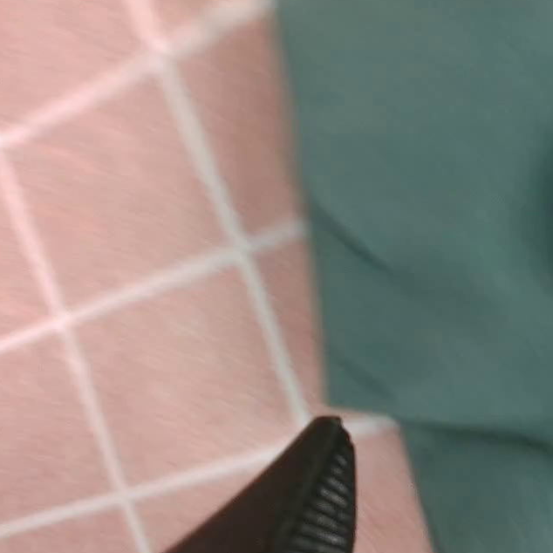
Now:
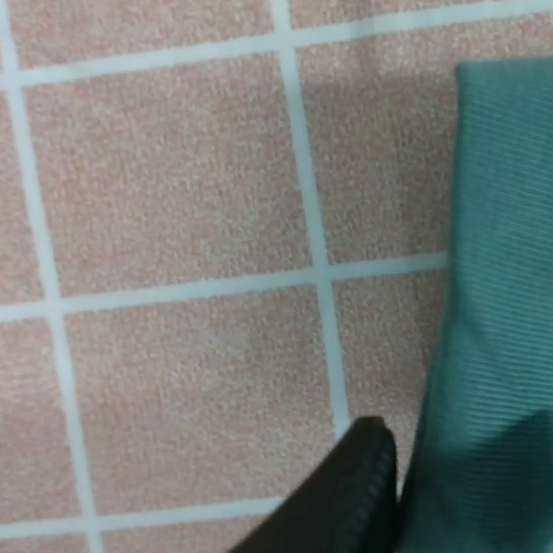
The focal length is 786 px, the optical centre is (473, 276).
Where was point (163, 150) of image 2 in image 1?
[103, 173]
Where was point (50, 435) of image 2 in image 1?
[81, 426]
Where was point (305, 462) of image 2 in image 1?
[266, 418]
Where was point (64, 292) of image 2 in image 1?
[66, 307]
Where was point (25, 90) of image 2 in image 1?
[3, 151]
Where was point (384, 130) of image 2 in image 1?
[257, 110]
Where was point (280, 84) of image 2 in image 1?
[166, 93]
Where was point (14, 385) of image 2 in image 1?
[49, 390]
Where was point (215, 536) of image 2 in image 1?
[215, 493]
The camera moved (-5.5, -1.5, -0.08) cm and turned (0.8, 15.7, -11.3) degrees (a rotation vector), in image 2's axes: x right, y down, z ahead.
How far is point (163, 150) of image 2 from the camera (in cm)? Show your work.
Match in image 1: (103, 173)
Lens distortion: small
With the camera's turn undone = (103, 173) rotated by (-0.8, -15.7, 11.3) degrees = (-170, 58)
Shift in x = -170 - 163 = -333 px
Pixels from centre = -170 - 473 = -643 px
Depth = (focal length · move right - pixels from centre · move ahead) / shift = (786 · (-5.5) - (-643) · (-0.08)) / (-333) = (-4323 - 51.44) / (-333) = -4374.44 / (-333) = 13.1 cm
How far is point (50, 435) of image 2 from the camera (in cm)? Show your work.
Match in image 1: (81, 426)
Lens distortion: small
With the camera's turn undone = (81, 426) rotated by (-0.8, -15.7, 11.3) degrees = (-271, 349)
Shift in x = -271 - 50 = -321 px
Pixels from centre = -271 - 473 = -744 px
Depth = (focal length · move right - pixels from centre · move ahead) / shift = (786 · (-5.5) - (-744) · (-0.08)) / (-321) = (-4323 - 59.52) / (-321) = -4382.52 / (-321) = 13.7 cm
